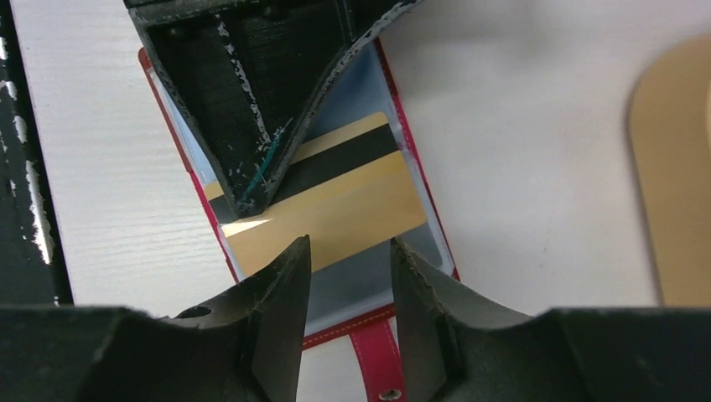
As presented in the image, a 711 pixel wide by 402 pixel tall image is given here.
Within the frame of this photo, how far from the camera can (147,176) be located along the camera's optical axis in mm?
166

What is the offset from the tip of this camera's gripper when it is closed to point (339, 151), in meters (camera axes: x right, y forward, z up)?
(-0.004, 0.009, 0.039)

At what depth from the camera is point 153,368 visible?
38mm

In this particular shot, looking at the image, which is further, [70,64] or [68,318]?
[70,64]

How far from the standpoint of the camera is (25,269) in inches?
6.51

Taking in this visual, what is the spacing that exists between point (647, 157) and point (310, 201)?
16.3 cm

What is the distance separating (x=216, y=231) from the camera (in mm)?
172

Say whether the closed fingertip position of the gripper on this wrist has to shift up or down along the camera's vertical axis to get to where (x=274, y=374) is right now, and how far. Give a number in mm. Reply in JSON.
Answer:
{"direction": "down", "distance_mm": 21}

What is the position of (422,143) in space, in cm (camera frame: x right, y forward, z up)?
(3.4, 17.6, 2.9)

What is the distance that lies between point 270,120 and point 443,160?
0.294ft

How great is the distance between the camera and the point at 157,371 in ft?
0.128

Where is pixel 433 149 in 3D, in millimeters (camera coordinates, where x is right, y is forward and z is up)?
(39, 177, 26)

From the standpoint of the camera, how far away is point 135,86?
0.161 m

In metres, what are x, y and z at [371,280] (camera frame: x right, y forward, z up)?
(0.008, 0.165, -0.035)

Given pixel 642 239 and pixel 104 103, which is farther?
pixel 642 239

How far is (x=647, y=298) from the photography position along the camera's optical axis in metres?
0.198

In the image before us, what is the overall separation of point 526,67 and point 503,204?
68 mm

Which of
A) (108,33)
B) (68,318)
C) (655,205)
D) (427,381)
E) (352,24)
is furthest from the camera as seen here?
(655,205)

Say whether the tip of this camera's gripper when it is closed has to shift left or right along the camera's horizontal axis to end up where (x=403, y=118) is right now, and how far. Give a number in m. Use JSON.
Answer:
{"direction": "right", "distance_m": 0.025}

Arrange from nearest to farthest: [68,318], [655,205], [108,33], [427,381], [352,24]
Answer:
[68,318] → [427,381] → [352,24] → [108,33] → [655,205]

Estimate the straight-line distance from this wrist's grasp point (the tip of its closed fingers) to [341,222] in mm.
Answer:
15

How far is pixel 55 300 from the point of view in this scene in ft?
0.554

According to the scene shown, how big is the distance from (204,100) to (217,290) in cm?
9.7

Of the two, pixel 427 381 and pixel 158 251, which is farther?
pixel 158 251

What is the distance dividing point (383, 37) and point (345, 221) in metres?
0.088

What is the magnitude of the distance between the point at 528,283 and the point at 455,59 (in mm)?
121

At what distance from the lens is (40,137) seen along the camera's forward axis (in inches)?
6.31
